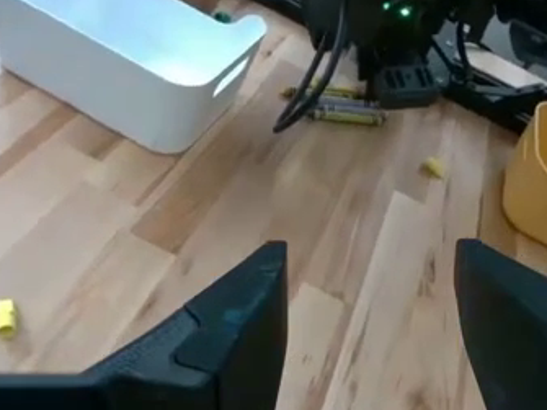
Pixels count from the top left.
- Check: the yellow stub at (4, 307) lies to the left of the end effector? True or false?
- true
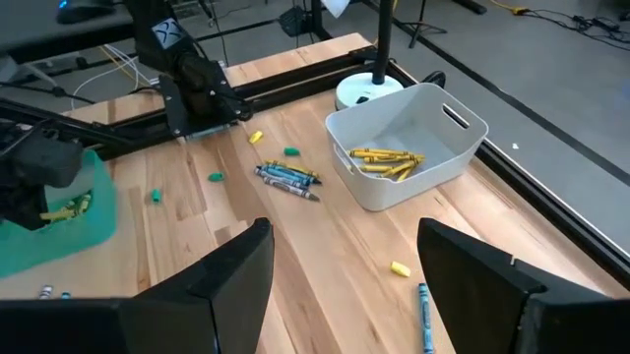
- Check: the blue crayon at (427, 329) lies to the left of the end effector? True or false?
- false
